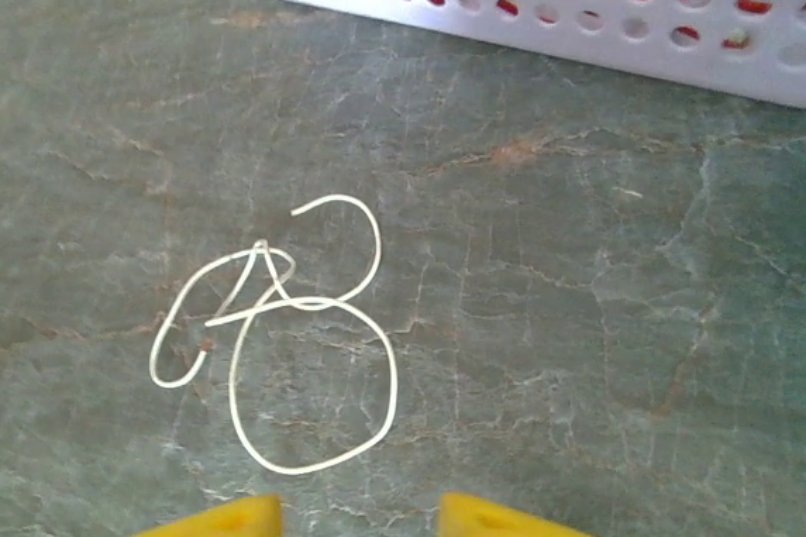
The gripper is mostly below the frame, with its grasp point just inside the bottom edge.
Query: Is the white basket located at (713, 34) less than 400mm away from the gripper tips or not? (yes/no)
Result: yes
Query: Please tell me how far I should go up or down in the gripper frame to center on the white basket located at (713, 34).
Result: 76mm up
